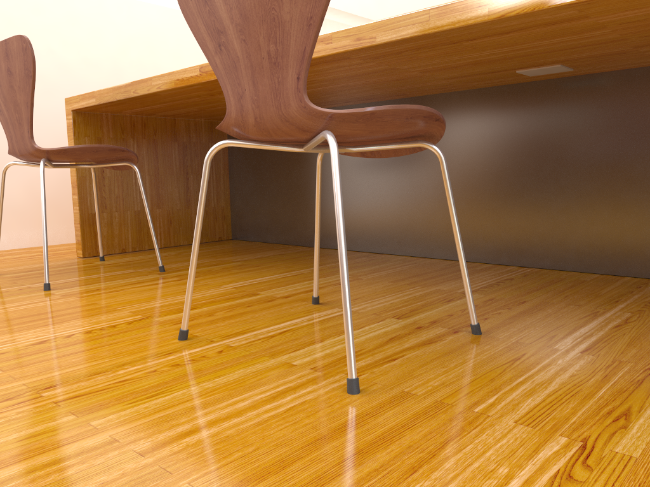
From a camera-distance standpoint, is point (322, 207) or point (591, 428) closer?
point (591, 428)

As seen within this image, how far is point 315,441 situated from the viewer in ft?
2.08

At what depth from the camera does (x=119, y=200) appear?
226 centimetres

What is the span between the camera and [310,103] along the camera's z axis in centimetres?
83

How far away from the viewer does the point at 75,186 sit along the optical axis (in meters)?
2.14

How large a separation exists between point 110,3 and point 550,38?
2.37 meters

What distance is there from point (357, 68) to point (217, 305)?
26.5 inches

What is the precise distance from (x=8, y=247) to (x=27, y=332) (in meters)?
1.62

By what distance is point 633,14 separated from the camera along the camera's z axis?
0.97 meters

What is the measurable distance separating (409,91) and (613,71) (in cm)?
59

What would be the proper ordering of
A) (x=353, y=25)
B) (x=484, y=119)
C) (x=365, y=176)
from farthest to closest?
1. (x=353, y=25)
2. (x=365, y=176)
3. (x=484, y=119)

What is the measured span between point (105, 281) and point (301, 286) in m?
0.60

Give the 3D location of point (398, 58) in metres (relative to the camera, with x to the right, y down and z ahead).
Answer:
(0.17, -0.42, 1.29)

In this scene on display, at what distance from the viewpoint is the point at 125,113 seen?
7.37ft

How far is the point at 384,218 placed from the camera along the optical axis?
2.08 metres

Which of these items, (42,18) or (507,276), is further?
(42,18)

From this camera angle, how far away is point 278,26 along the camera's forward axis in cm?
82

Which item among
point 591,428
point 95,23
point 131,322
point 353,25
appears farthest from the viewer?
point 353,25

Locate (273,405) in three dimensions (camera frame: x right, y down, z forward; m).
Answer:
(-0.07, 0.21, 0.74)

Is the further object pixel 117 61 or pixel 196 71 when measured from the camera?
pixel 117 61

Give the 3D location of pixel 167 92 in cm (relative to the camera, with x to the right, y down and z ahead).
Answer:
(-48, -46, 172)

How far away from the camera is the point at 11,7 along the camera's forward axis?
2448mm

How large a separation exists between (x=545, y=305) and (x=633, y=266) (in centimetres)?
47
